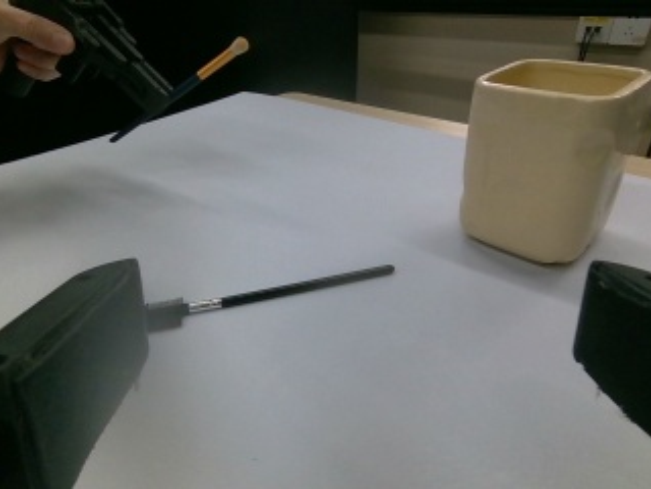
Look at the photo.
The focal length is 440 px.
Point to a black brush, then give the depth in cm. (281,292), 28.4 cm
